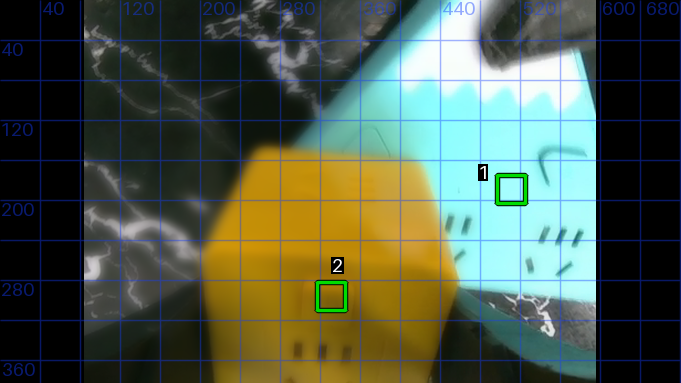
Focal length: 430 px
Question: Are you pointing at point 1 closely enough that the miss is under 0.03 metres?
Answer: no

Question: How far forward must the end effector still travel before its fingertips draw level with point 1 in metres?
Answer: 0.023

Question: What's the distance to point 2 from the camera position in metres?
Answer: 0.097

